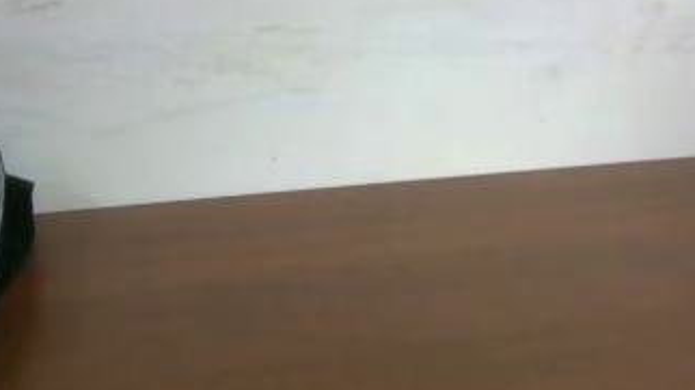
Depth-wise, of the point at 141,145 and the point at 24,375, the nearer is the point at 24,375.
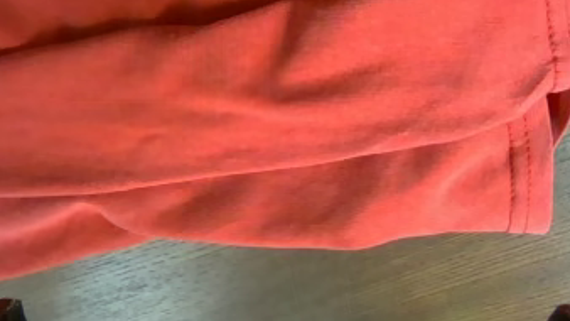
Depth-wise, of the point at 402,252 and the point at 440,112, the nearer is the point at 440,112.
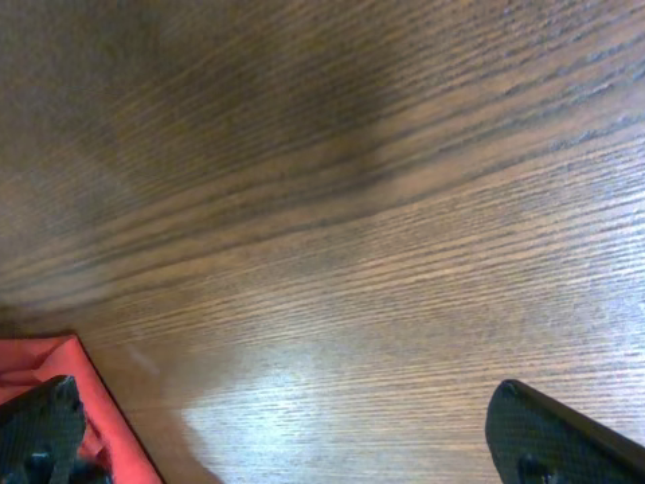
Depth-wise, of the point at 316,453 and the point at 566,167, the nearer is the point at 566,167.
